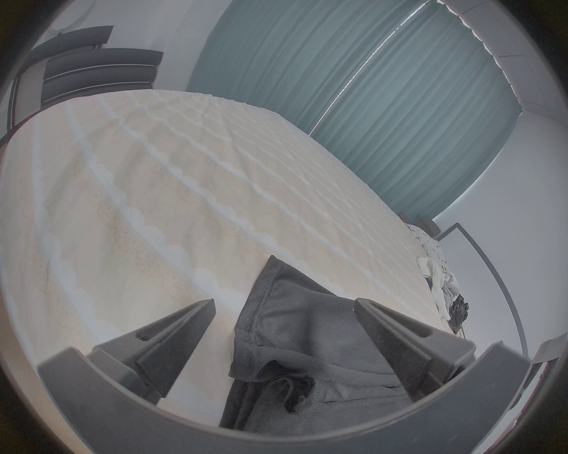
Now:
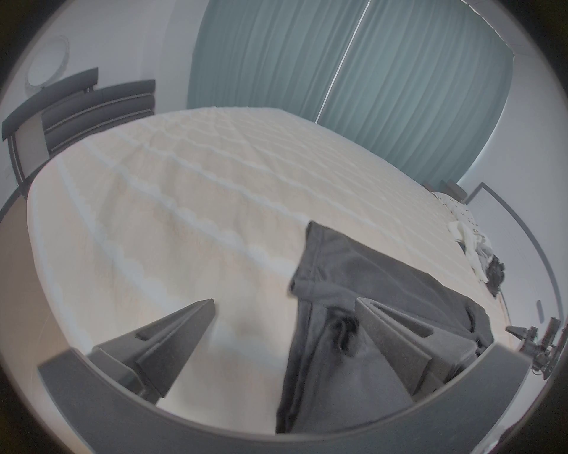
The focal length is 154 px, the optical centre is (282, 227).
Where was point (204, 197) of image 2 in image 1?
[159, 198]
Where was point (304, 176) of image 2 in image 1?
[282, 190]
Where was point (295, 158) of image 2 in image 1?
[278, 168]
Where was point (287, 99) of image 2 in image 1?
[287, 104]
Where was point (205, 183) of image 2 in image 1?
[166, 180]
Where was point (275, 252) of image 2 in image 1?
[226, 281]
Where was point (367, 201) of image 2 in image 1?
[344, 227]
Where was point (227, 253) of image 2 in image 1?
[169, 275]
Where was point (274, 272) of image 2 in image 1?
[220, 306]
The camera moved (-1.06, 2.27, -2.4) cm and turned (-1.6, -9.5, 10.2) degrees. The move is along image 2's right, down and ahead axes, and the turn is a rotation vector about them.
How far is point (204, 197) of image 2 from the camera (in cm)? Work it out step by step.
Same point in image 1: (159, 198)
Lens distortion: too large to triangulate
Depth ~ 16.8 cm
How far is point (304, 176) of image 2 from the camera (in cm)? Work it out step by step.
Same point in image 1: (282, 190)
Lens distortion: small
Without the rotation = (282, 190) rotated by (1.6, 9.5, -10.2) degrees = (301, 183)
Shift in y = 183 - 176 = 7 px, too small to triangulate
Depth ~ 28.3 cm
